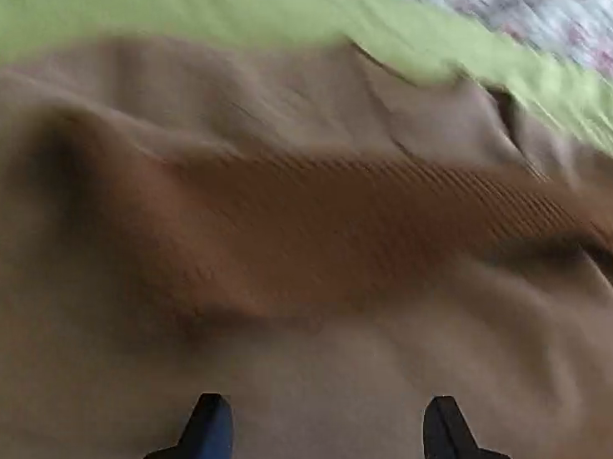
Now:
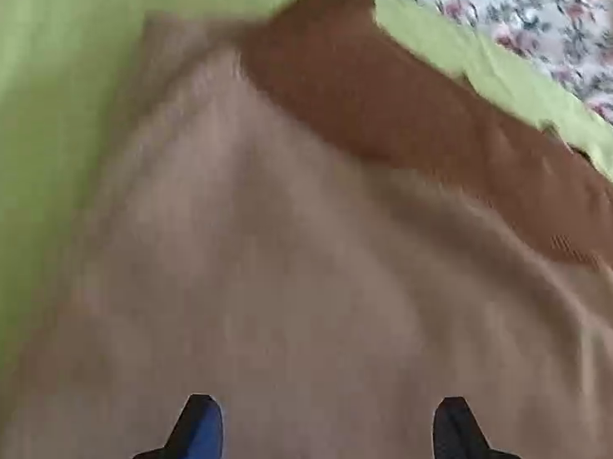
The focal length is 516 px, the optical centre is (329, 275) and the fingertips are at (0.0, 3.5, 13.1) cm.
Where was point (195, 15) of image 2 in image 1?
[24, 57]
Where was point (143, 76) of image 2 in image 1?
out of view
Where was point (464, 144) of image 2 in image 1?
[365, 125]
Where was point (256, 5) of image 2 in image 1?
[92, 24]
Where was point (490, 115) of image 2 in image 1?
[387, 83]
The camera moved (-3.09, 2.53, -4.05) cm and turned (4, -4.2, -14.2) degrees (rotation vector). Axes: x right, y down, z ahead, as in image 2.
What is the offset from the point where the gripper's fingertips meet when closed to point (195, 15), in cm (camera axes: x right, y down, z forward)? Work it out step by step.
In image 1: (24, 57)
Lens distortion: too large to triangulate
Depth by eye ≈ 26.3 cm
Right of the camera ≈ -7.7 cm
Down from the camera ≈ -15.0 cm
From the fingertips = (right, down, depth) - fingertips = (-7.7, -15.0, 26.3) - (0.0, 3.5, 13.1) = (-7.7, -18.5, 13.2) cm
If I closed now, would that point be between the fingertips? no
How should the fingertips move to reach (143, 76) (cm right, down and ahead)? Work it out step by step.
In image 1: out of view, so can't triangulate
Depth by eye ≈ 22.0 cm
Right of the camera ≈ -8.8 cm
Down from the camera ≈ -9.5 cm
From the fingertips = (right, down, depth) - fingertips = (-8.8, -9.5, 22.0) - (0.0, 3.5, 13.1) = (-8.8, -13.0, 8.9) cm
If I closed now, would that point be between the fingertips? no
